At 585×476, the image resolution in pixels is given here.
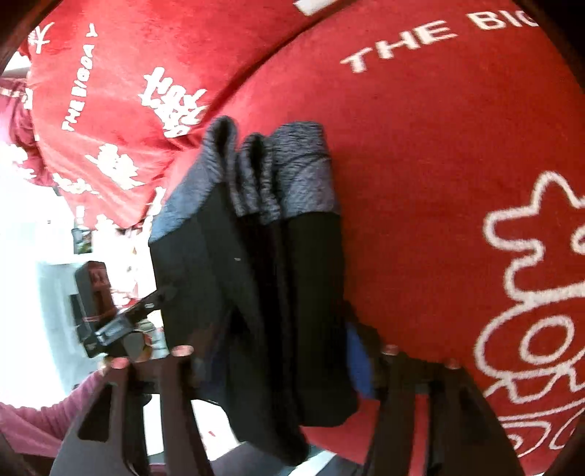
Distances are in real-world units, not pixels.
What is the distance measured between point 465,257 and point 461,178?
3.8 cm

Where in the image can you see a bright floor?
[47,293]

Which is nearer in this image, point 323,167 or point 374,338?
point 374,338

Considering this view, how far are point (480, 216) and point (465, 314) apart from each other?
0.152 ft

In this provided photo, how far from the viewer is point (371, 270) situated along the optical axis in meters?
0.120

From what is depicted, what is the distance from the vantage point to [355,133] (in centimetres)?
12.9

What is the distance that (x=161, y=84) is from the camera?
24.7cm

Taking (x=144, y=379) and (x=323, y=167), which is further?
(x=323, y=167)

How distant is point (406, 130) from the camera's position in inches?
4.05

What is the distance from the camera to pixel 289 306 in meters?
0.097

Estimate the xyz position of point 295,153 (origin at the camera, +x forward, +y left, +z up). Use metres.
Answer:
(0.104, -0.003, 0.047)

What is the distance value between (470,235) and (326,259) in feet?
0.234

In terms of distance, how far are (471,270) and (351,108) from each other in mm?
127

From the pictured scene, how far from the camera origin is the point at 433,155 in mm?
92

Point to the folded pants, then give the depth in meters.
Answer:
(277, 278), 0.098 meters

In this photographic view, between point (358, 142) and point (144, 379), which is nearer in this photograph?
point (144, 379)

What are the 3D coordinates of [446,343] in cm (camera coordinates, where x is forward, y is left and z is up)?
(8.4, -7.9, -4.7)

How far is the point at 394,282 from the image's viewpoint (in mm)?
109

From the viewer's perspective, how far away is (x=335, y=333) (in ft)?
0.325
